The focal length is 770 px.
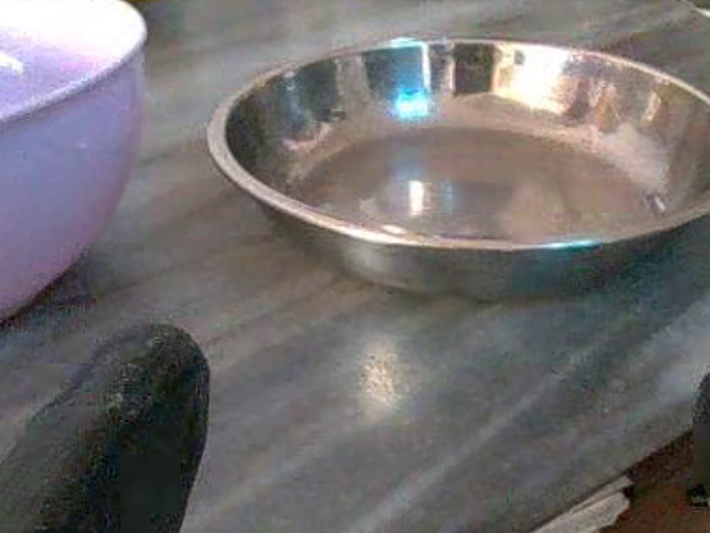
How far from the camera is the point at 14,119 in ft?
0.490

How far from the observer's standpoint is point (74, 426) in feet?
0.240

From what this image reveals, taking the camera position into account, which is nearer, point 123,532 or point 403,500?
point 123,532

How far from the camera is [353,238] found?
18.6cm

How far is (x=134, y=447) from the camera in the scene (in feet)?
0.250

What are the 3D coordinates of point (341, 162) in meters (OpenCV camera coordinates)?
(-0.004, -0.034, 0.255)

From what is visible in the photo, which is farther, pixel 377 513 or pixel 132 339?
pixel 377 513

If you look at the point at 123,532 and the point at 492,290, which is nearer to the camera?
the point at 123,532

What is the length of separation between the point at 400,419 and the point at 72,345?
0.085 meters

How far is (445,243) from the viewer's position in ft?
0.582

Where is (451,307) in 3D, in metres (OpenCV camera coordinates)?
(0.026, 0.011, 0.200)

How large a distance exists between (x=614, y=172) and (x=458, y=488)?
0.459 ft

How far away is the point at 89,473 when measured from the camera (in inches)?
2.65

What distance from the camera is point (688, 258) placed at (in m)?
0.215

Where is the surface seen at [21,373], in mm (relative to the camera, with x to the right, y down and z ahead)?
(-79, 26, 183)

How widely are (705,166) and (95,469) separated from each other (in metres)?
0.208

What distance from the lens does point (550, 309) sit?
0.648ft

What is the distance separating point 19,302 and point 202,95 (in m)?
0.166

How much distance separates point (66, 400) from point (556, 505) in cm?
11.4

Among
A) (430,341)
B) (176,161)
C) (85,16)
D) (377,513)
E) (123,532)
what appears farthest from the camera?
(176,161)

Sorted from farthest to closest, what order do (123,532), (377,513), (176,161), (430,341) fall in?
(176,161), (430,341), (377,513), (123,532)

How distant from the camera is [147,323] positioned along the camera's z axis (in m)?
0.198
